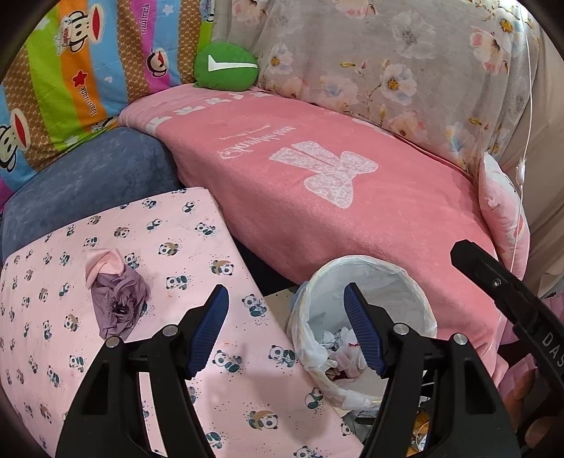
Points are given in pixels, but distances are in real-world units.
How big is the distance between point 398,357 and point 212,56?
4.135ft

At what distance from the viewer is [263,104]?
78.3 cm

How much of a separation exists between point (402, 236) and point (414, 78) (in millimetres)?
681

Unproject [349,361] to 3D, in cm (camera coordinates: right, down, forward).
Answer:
(13.8, 28.8, 40.2)

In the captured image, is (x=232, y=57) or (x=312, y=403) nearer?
(x=312, y=403)

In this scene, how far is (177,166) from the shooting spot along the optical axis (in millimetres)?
614

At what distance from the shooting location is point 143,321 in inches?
9.20

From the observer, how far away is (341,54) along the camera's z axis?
66.5 cm

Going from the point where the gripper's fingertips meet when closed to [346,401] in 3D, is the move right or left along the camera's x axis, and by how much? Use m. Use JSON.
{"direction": "right", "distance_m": 0.072}

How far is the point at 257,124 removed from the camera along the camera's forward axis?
0.62 meters

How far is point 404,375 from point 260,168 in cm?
43.9

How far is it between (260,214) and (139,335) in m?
0.34

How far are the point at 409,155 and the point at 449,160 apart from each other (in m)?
0.24

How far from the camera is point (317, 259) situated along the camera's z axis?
0.44 meters

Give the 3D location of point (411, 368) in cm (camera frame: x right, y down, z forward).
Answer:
(4.3, 4.7, 5.4)

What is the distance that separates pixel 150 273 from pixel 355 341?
1.467 ft

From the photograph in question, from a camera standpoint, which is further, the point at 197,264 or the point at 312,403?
the point at 197,264

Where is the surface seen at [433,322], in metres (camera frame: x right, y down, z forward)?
(0.249, 0.156, 0.283)

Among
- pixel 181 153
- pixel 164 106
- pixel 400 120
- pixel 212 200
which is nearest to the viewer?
pixel 212 200

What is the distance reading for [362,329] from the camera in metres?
0.09

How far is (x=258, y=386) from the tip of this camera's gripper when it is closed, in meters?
0.18

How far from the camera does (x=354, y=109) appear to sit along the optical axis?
32.55 inches

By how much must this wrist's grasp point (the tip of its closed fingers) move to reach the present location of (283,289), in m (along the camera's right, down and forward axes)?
(-0.008, 0.125, 0.453)

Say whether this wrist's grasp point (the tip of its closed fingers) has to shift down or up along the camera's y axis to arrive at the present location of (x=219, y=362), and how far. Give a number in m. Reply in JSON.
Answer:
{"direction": "down", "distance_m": 0.128}

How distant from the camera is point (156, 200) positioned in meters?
0.39

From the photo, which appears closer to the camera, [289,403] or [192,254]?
[289,403]

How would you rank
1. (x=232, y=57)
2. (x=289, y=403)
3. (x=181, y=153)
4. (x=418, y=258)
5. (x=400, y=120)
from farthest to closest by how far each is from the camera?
(x=232, y=57), (x=400, y=120), (x=181, y=153), (x=418, y=258), (x=289, y=403)
